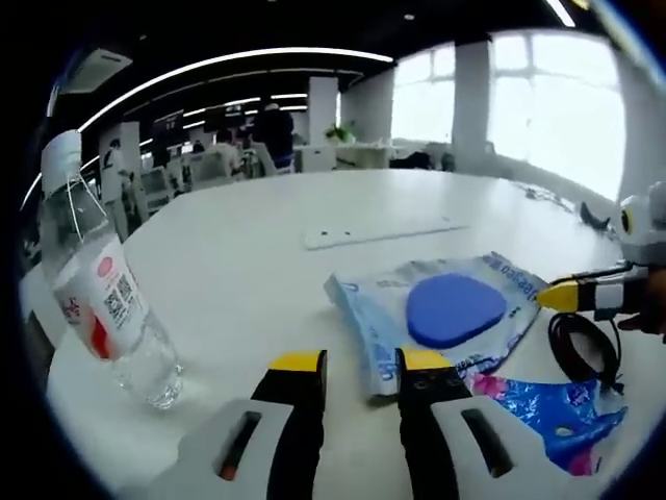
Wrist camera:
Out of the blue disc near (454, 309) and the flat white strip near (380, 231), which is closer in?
The blue disc
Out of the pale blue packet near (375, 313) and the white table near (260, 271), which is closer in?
The pale blue packet
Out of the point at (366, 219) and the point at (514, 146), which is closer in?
The point at (366, 219)
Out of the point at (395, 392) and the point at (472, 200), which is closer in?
The point at (395, 392)
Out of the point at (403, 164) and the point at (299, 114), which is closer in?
The point at (403, 164)
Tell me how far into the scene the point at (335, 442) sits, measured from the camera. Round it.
~9 cm
